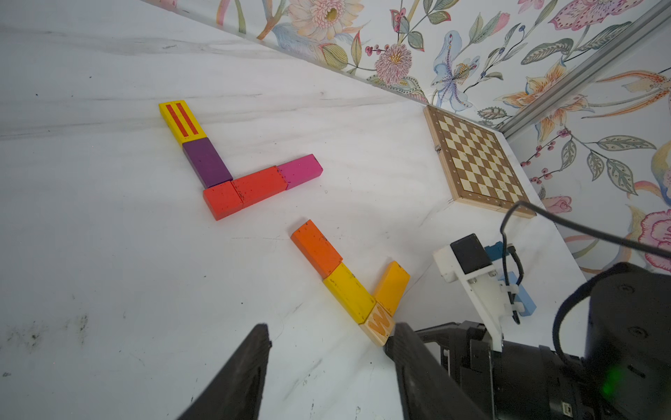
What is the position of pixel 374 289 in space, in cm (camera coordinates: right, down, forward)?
(5.2, 9.9, 29.2)

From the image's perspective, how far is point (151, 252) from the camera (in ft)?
0.705

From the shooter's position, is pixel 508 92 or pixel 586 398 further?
pixel 508 92

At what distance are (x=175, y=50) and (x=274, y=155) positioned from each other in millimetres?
203

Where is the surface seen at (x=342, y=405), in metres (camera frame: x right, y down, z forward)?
(0.010, 0.177, 0.222)

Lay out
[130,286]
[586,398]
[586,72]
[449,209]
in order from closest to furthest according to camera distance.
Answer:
[586,398]
[130,286]
[449,209]
[586,72]

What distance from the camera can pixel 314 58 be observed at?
1.651 ft

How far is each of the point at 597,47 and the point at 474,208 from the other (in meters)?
0.517

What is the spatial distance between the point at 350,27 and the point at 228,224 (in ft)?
1.441

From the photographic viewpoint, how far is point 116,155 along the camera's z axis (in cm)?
24.0

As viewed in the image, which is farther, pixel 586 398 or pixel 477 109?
pixel 477 109

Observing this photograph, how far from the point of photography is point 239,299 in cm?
22.7

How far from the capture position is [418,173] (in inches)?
17.31

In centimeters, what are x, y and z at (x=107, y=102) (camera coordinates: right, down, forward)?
(-25.1, -10.6, 26.1)

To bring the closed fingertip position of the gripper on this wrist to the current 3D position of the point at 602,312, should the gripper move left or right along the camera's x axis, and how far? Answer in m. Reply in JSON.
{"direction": "right", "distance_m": 0.145}

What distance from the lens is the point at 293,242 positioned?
10.86 inches

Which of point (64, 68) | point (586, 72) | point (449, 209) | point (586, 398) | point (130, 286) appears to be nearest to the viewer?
point (586, 398)

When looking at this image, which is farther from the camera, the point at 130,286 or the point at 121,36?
the point at 121,36

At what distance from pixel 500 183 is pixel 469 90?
0.904 feet

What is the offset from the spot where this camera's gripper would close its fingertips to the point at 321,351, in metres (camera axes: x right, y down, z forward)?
(-0.011, 0.087, 0.140)

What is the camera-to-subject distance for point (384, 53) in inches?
20.58

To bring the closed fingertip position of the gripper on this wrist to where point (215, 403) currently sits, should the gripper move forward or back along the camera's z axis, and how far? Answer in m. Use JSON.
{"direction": "back", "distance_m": 0.036}

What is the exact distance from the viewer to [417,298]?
312mm

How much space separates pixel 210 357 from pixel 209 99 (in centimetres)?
29.1

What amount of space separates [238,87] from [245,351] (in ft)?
1.192

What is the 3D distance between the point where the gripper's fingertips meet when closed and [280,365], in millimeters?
157

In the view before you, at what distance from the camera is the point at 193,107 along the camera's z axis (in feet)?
1.000
